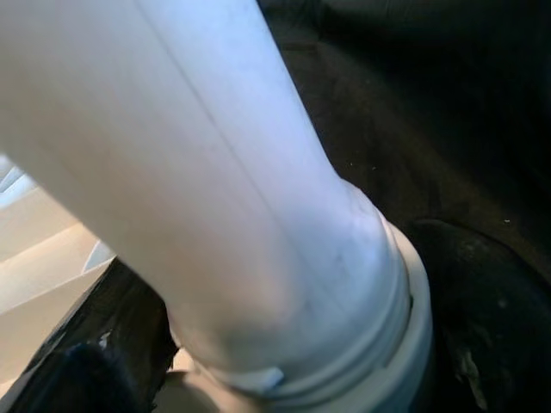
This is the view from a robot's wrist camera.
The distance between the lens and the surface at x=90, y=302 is 6 cm.
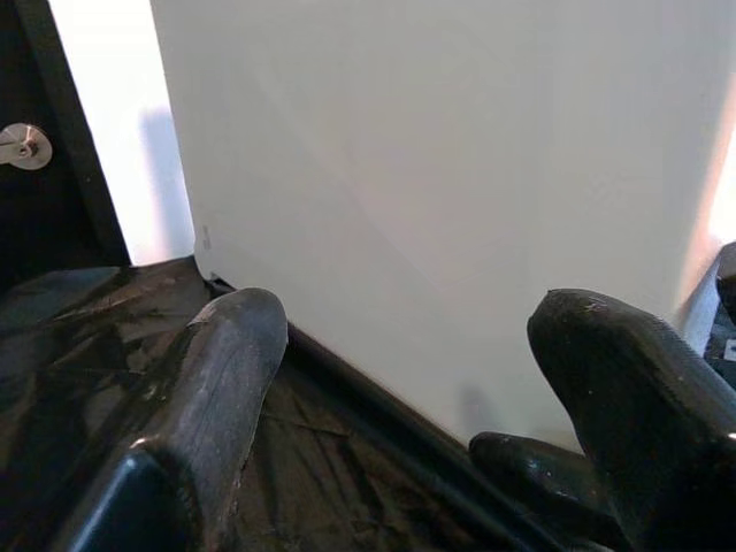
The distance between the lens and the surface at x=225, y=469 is 7 cm.
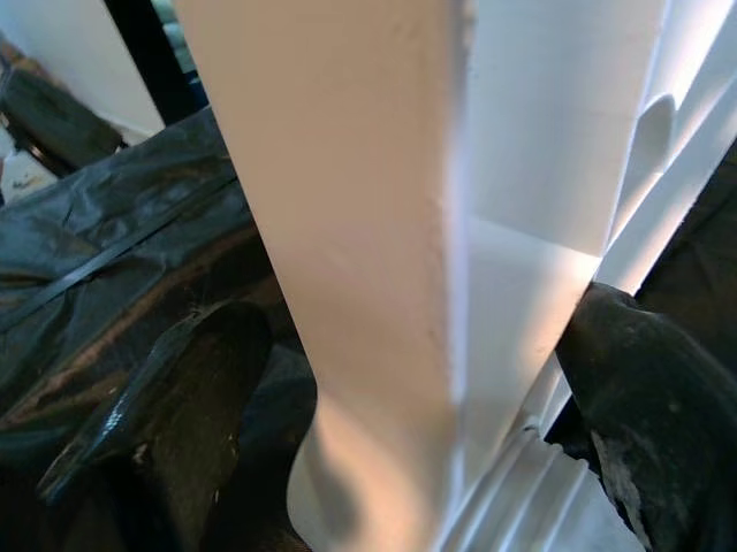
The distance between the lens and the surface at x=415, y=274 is 6 cm.
